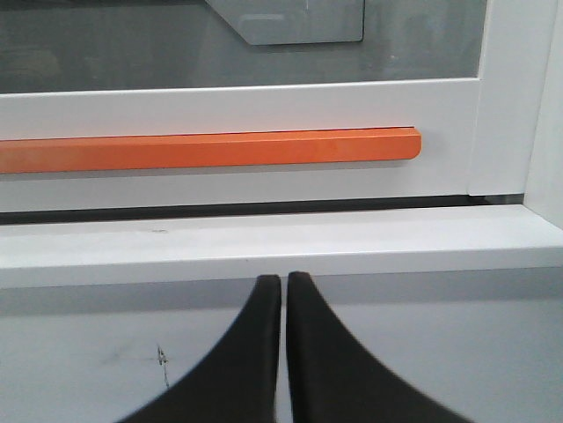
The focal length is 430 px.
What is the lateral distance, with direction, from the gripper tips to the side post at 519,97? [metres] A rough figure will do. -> right 0.20
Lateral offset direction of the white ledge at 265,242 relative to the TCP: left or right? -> left
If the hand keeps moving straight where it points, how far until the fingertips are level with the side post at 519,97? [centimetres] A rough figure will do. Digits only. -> 27
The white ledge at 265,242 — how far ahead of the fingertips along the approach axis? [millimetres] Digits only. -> 222
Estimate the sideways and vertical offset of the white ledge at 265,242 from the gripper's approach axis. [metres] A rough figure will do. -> left 0.01, down 0.09
